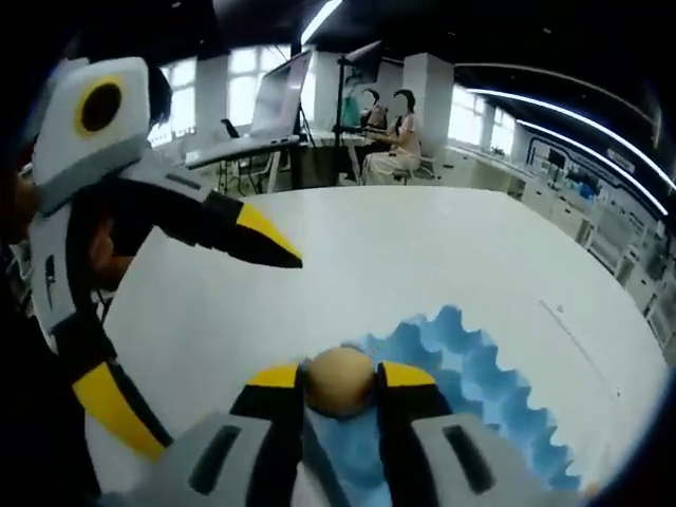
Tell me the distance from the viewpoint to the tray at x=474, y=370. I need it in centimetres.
13 cm

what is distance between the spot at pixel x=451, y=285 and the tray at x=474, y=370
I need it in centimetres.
13 cm

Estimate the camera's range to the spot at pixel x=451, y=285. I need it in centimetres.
24 cm

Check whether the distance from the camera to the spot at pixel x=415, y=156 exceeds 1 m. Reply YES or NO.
YES

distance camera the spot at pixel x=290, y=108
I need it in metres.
0.42 m

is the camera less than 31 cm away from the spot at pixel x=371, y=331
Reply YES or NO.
YES

